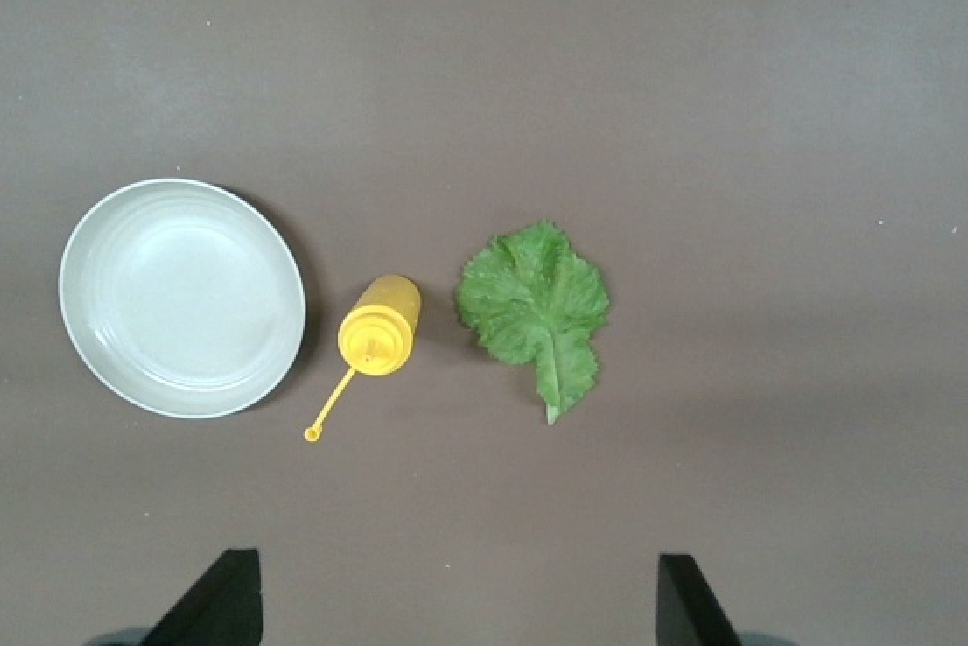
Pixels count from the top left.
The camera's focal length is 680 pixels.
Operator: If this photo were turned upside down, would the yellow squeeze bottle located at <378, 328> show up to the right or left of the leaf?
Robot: right
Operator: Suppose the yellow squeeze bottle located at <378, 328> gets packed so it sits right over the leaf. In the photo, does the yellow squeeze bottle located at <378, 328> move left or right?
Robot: right
